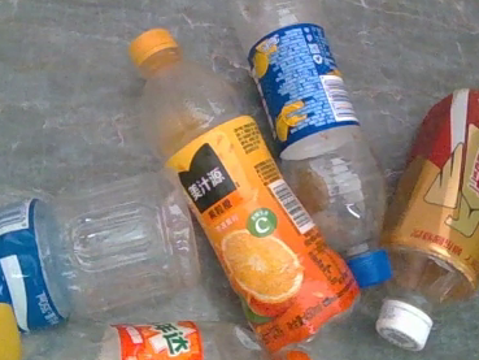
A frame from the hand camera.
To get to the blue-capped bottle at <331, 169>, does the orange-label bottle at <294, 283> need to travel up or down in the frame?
up

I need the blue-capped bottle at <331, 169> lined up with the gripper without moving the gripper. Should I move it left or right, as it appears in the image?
left

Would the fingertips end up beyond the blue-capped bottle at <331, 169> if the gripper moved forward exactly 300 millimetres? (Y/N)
Y

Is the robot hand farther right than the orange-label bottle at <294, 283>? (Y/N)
N

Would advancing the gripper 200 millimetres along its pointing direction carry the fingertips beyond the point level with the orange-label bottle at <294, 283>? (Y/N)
Y

